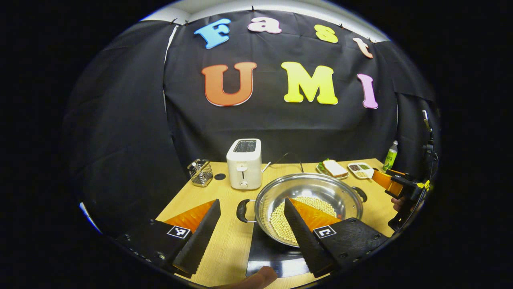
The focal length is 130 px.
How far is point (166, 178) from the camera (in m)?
0.602
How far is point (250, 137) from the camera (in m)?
0.712
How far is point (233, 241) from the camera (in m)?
0.238
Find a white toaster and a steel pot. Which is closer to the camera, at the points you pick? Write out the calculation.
White toaster: pixel (243, 162), depth: about 41.8 cm
Steel pot: pixel (320, 188), depth: about 32.2 cm
Comparison: 32.2 < 41.8
Closer: steel pot
